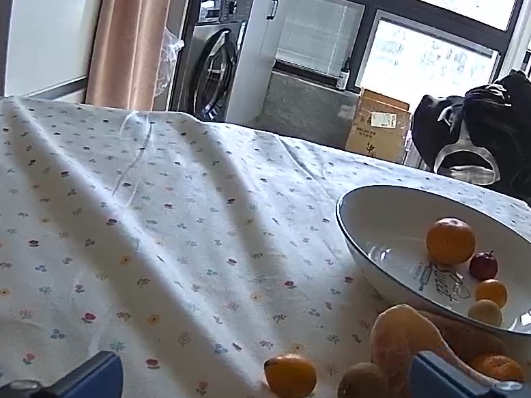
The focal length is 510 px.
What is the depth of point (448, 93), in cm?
278.2
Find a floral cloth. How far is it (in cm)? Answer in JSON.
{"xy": [48, 236], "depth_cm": 32.2}
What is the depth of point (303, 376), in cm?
24.9
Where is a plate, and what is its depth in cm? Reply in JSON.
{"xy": [381, 221], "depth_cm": 42.4}
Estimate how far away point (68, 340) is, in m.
0.249
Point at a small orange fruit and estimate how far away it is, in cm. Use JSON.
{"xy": [450, 239], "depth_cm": 40.1}
